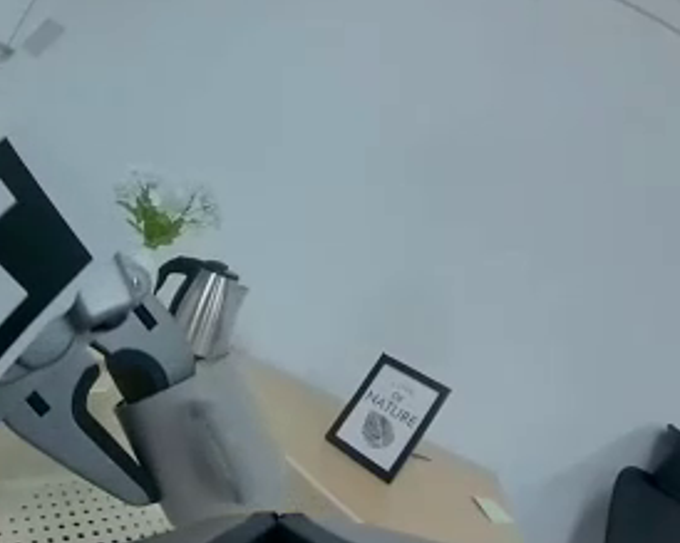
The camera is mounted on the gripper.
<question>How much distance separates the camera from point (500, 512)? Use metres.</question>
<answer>Maybe 0.665 metres.</answer>
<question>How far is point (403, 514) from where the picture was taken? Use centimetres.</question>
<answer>Estimated at 51.7 centimetres.</answer>
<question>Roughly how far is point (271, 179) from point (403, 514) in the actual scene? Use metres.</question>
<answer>My estimate is 0.869 metres.</answer>
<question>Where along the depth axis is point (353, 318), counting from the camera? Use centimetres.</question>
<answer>Around 96.7 centimetres.</answer>
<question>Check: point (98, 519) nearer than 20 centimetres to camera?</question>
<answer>No</answer>
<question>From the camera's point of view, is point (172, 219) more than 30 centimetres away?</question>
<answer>Yes</answer>
